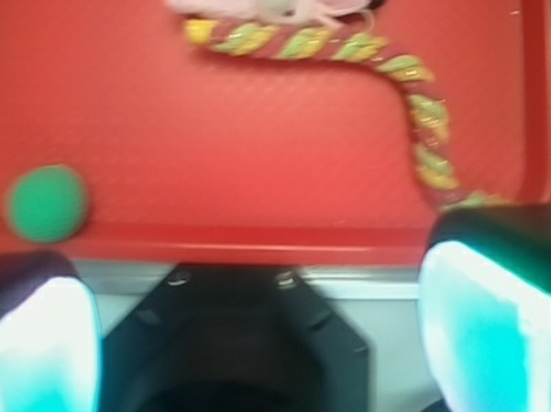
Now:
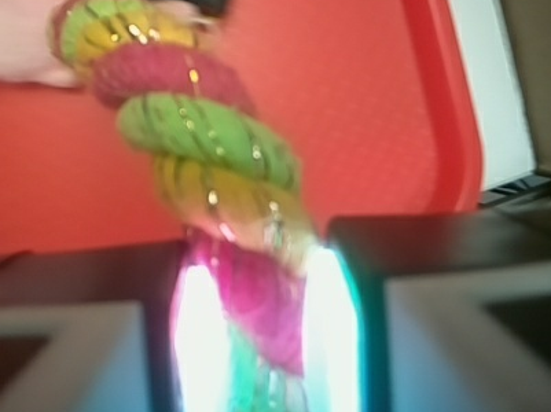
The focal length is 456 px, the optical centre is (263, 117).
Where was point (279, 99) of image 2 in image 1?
[403, 86]
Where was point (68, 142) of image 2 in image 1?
[234, 73]
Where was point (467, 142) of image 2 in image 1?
out of view
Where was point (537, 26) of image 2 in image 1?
out of view
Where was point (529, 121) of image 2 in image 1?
out of view
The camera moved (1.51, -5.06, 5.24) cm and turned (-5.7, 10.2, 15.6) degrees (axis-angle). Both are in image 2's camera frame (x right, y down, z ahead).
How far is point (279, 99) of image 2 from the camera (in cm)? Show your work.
In image 1: (403, 86)
Lens distortion: small
Without the rotation = (403, 86) rotated by (5.7, -10.2, -15.6) degrees = (301, 17)
Disparity in y = 17 - 99 = -82 px
Pixels from centre = 17 - 117 = -100 px
Depth = (focal length * move down - pixels from centre * move ahead) / disparity = (456 * (-5.06) - (-100) * 5.24) / (-82) = (-2307.36 - (-524)) / (-82) = -1783.36 / (-82) = 21.7 cm
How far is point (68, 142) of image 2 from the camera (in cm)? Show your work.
In image 1: (234, 73)
Lens distortion: small
Without the rotation = (234, 73) rotated by (5.7, -10.2, -15.6) degrees = (133, 46)
Disparity in y = 46 - 142 = -96 px
Pixels from centre = 46 - 117 = -71 px
Depth = (focal length * move down - pixels from centre * move ahead) / disparity = (456 * (-5.06) - (-71) * 5.24) / (-96) = (-2307.36 - (-372.04)) / (-96) = -1935.32 / (-96) = 20.2 cm
